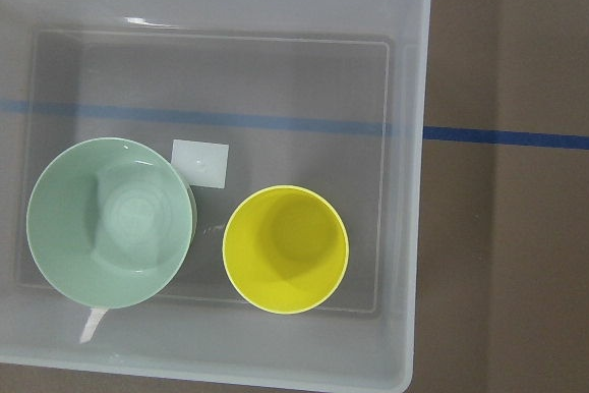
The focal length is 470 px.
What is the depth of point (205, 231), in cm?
37.2
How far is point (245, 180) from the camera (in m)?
0.371
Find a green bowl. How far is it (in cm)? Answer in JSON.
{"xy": [106, 221], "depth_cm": 37.7}
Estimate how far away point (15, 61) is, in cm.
37.7
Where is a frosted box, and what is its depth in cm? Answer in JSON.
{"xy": [418, 107], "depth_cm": 26.5}
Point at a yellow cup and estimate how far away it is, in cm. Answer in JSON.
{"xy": [285, 250], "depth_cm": 35.8}
